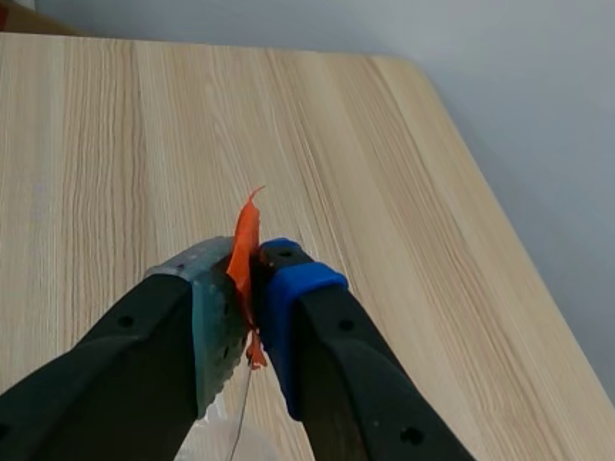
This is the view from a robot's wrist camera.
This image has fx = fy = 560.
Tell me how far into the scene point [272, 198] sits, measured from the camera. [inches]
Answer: 23 in
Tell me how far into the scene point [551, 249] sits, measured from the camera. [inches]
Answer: 37 in
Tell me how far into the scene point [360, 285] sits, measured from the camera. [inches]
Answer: 21 in
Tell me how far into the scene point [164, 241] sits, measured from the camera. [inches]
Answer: 20 in
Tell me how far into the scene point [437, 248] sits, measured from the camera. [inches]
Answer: 23 in
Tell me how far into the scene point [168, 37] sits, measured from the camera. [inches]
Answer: 37 in
